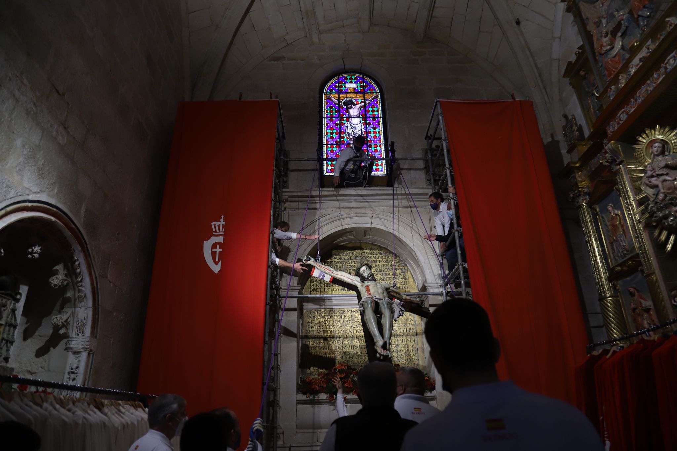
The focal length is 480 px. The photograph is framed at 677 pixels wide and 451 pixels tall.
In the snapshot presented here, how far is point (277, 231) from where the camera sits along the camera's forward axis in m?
7.23

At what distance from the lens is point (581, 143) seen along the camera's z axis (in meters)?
7.38

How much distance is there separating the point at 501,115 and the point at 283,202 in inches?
147

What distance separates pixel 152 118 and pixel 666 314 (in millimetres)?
6916

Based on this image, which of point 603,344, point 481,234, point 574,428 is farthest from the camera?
point 481,234

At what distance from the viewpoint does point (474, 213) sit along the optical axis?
657 cm

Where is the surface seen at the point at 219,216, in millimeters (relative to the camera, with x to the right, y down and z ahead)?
(-1614, -123, 6543)

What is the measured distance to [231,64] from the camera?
912 centimetres

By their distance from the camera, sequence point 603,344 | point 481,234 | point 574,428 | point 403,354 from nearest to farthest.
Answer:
1. point 574,428
2. point 603,344
3. point 481,234
4. point 403,354

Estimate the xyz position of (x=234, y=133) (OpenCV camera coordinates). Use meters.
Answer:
(-1.56, -1.38, 7.19)

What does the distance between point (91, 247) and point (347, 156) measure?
14.5 ft

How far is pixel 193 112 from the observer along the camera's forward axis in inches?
289

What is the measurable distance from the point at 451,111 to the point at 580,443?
6840mm

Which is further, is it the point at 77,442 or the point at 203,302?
the point at 203,302

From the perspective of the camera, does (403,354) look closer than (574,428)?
No

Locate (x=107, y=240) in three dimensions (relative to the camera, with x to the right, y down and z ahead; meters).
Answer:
(-2.55, 0.17, 5.33)

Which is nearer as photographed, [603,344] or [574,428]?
[574,428]

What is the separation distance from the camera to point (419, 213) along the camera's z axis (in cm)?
802

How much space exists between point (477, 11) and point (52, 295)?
8.44 m

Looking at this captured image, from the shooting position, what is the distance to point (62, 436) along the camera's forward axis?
303cm

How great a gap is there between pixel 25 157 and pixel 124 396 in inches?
113

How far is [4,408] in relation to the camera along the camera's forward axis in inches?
105

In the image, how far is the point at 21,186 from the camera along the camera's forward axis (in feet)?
12.7
